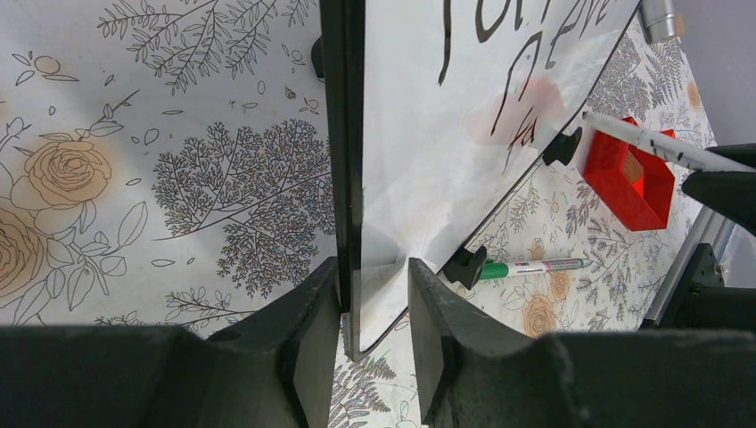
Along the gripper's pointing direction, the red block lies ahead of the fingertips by 6.2 in.
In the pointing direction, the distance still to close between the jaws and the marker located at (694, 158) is 2.0 in.
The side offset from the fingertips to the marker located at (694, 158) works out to 5.8 in right.
